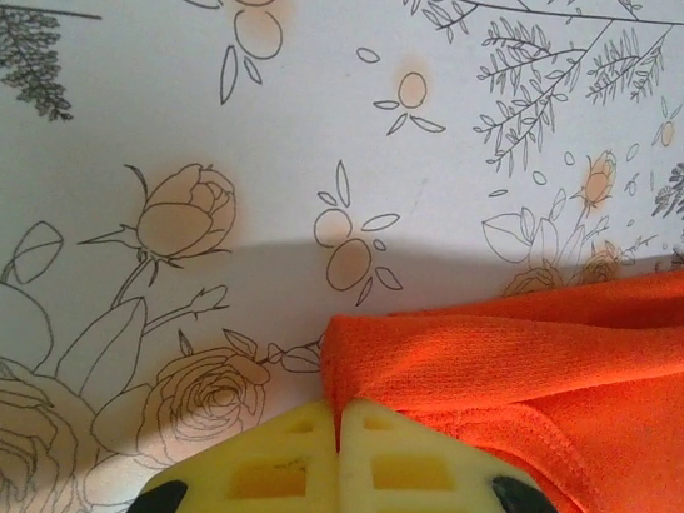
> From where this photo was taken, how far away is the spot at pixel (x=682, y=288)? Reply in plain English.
The distance from the camera to the spot at pixel (x=682, y=288) comes out to 0.197 metres.
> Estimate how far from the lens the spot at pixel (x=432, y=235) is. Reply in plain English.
The depth of the spot at pixel (x=432, y=235) is 0.125 metres.
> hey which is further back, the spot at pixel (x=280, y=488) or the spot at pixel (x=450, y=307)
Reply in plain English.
Of the spot at pixel (x=280, y=488) and the spot at pixel (x=450, y=307), the one farther from the camera is the spot at pixel (x=450, y=307).
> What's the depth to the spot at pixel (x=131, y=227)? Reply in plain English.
The distance from the camera to the spot at pixel (x=131, y=227) is 0.083 metres.
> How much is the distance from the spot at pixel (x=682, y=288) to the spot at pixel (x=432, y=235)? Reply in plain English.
The 3D distance between the spot at pixel (x=682, y=288) and the spot at pixel (x=432, y=235) comes to 0.136 metres.
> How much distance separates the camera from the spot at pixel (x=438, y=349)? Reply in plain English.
In this image, the depth of the spot at pixel (x=438, y=349) is roughly 0.114 metres.
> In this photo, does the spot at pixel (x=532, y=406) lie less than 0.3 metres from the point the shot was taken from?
Yes
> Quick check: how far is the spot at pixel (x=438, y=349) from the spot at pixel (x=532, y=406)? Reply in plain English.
The spot at pixel (x=438, y=349) and the spot at pixel (x=532, y=406) are 0.054 metres apart.
